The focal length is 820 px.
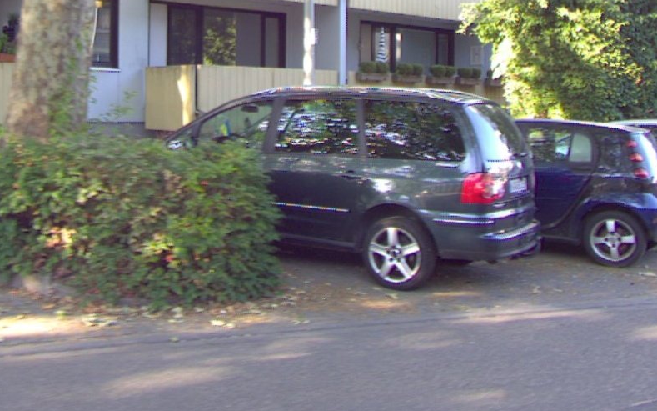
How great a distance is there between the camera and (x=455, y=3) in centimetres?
2263

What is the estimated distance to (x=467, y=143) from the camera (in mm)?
7569

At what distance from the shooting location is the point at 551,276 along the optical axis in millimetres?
8884

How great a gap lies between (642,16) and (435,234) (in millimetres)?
12634

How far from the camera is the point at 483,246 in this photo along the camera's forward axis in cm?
748

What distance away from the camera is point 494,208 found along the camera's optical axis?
7.70m

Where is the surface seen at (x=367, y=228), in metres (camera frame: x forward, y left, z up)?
(8.03, -0.34, -0.20)

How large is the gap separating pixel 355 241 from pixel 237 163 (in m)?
1.56

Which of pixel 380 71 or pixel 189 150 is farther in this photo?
pixel 380 71

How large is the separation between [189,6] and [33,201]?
1247 cm

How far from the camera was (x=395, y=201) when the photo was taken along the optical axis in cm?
767

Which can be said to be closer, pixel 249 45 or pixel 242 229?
pixel 242 229

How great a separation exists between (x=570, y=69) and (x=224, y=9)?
744 cm

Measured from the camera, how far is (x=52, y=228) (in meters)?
6.81

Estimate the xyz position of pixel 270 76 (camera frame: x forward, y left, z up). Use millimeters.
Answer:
(17863, 1254, 2685)

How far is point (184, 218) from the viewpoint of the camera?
6668mm

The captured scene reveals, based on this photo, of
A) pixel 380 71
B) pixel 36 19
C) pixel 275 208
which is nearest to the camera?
pixel 36 19

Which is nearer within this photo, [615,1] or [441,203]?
[441,203]

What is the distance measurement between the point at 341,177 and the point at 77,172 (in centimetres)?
250

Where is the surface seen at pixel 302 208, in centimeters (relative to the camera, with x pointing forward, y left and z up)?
(808, 27, -3)

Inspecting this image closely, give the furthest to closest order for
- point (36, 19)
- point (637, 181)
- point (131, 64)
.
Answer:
1. point (131, 64)
2. point (637, 181)
3. point (36, 19)

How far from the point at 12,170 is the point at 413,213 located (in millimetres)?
3546

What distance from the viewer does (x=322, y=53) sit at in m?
19.6
